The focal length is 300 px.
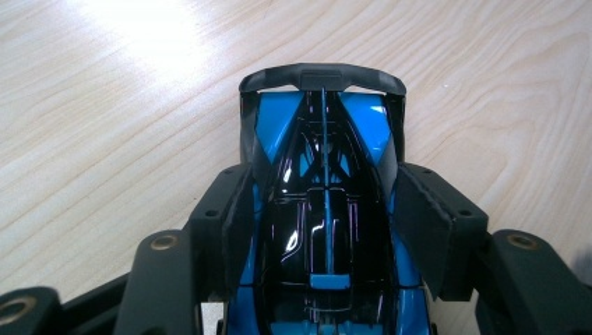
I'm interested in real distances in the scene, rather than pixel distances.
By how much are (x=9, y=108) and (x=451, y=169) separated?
227mm

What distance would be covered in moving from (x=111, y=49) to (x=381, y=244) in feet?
0.617

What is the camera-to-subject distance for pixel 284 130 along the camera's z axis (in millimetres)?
99

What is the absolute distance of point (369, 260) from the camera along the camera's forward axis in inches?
3.35

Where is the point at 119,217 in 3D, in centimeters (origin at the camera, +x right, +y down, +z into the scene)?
(-7.6, 2.1, 13.0)

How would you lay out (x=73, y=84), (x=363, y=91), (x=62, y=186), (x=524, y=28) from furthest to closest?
(x=524, y=28) > (x=73, y=84) > (x=62, y=186) > (x=363, y=91)

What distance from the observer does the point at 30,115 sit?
0.155 metres

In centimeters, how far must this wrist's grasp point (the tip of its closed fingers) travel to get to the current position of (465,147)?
8.6

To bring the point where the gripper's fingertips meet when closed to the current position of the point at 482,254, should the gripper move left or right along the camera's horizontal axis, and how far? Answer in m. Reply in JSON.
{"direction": "right", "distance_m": 0.030}

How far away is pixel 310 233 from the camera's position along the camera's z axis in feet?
0.279

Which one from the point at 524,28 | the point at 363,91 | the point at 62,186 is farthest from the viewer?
the point at 524,28

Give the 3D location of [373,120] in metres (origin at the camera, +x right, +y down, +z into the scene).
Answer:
(0.026, -0.016, 0.102)

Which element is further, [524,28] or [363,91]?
[524,28]

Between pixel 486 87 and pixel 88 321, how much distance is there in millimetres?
201

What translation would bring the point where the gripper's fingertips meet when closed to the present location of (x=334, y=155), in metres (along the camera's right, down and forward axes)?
(0.002, -0.011, -0.019)

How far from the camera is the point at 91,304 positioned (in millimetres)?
59

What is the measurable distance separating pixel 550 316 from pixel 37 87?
226mm

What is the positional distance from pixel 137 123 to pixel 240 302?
11.4cm

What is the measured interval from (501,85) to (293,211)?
0.512 ft

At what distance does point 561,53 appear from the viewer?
18.6 centimetres

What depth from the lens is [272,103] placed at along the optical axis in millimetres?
103

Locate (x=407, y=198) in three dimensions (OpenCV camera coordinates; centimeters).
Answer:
(3.1, 0.9, 8.5)

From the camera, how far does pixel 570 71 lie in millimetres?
178

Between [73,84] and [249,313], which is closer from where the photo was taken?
[249,313]

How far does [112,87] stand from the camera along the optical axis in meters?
0.165

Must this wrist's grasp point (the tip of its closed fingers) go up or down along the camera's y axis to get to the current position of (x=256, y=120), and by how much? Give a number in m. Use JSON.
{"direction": "up", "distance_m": 0.023}
